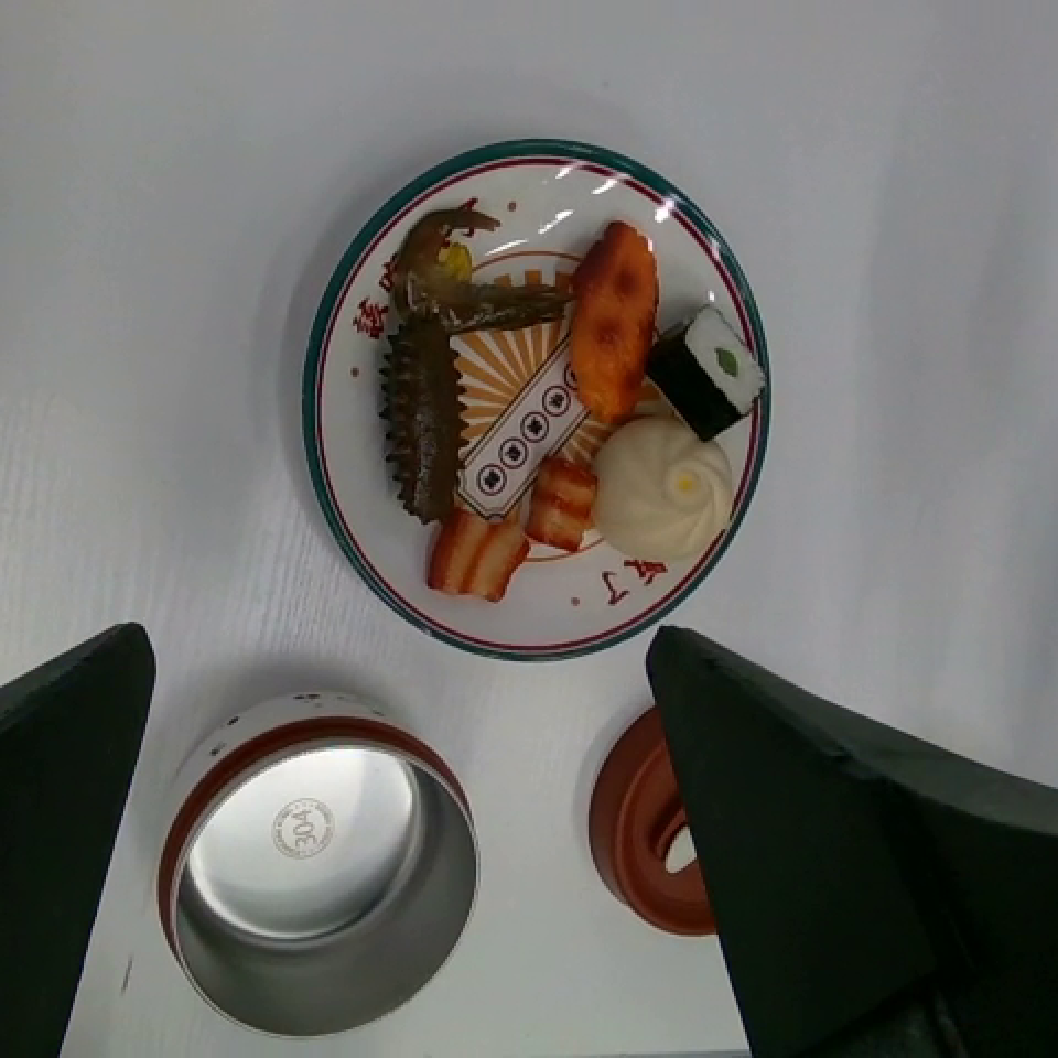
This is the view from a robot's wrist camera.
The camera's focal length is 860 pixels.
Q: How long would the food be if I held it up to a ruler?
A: 80 millimetres
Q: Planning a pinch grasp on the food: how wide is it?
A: 33 millimetres
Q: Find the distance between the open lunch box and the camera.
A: 344 millimetres
